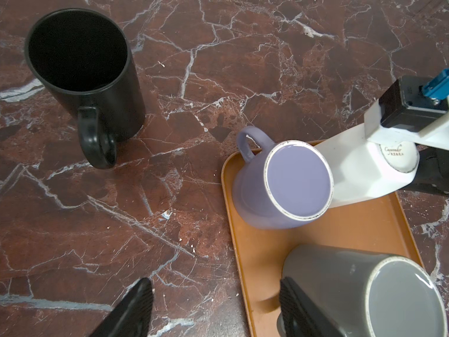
What's the distance from the claw tips to the tray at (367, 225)?
Answer: ~30.1 cm
For the black mug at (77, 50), what's the left/right correction for the gripper?
Answer: 14.0 cm left
vertical distance from gripper axis to the black mug (gripper frame)?
Answer: 10.4 cm up
What distance along the pointing axis separates the jaws from the black mug?
Answer: ~17.6 cm
